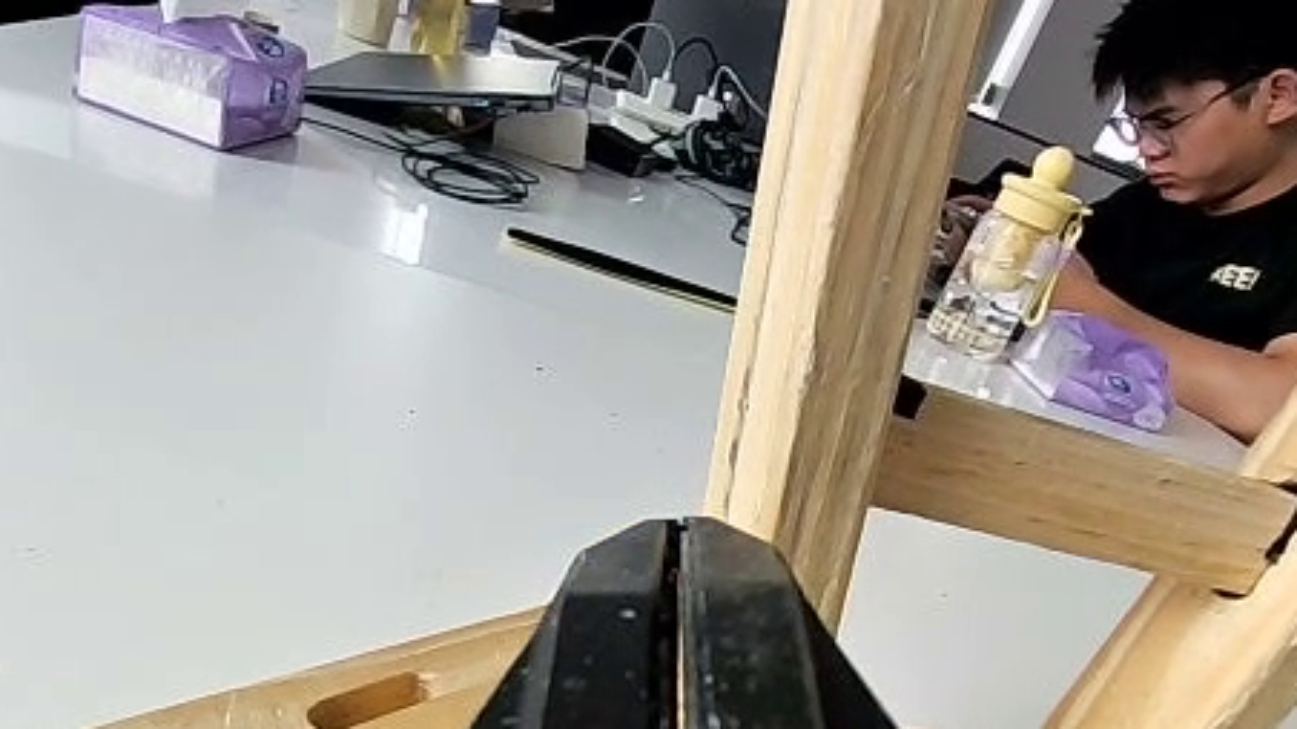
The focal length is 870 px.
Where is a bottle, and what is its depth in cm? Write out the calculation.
Pixel: (1000, 288)
Endpoints: (978, 233), (1057, 272)
Apparent size = √((1057 - 978)² + (272 - 233)²) = 88 px
Actual size ≈ 7.9 cm
Distance from the camera = focal length · actual size / apparent size = 870 · 7.9 / 88 = 78.1 cm
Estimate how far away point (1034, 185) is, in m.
0.757
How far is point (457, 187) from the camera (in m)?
0.682
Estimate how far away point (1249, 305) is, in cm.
100.6
